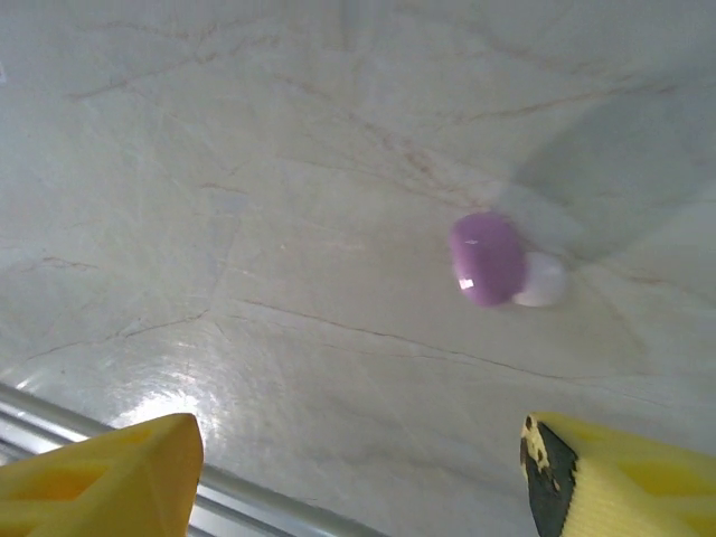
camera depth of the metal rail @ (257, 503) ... 19 cm
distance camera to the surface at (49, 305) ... 19 cm
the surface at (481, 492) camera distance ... 14 cm
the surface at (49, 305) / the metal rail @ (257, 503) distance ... 13 cm
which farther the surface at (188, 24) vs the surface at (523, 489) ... the surface at (523, 489)
